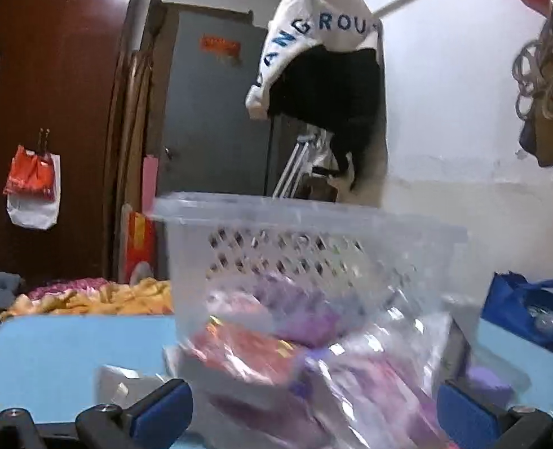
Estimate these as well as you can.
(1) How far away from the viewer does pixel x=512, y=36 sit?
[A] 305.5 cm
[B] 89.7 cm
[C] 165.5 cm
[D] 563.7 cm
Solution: B
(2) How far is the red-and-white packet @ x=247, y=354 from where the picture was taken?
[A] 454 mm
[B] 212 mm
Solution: B
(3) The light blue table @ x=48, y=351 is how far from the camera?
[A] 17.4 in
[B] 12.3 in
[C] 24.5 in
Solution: B
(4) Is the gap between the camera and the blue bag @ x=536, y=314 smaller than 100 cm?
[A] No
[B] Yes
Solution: B
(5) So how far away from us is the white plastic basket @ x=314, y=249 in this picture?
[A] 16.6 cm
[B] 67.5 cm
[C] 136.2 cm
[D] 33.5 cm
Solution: D
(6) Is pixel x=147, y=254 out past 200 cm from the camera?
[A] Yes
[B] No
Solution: A
